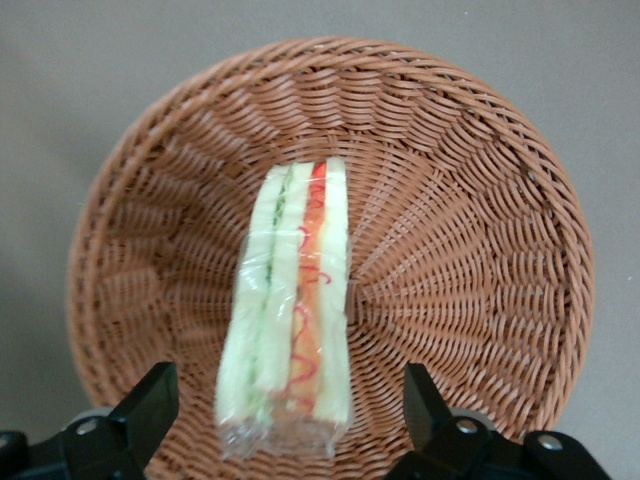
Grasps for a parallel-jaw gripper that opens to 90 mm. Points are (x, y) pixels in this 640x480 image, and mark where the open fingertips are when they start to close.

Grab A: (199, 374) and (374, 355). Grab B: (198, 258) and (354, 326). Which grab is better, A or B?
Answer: A

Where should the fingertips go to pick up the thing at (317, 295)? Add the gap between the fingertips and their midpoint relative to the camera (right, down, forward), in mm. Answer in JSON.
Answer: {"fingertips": [[203, 354], [373, 371]], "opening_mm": 73, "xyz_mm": [-14, 50, 165]}

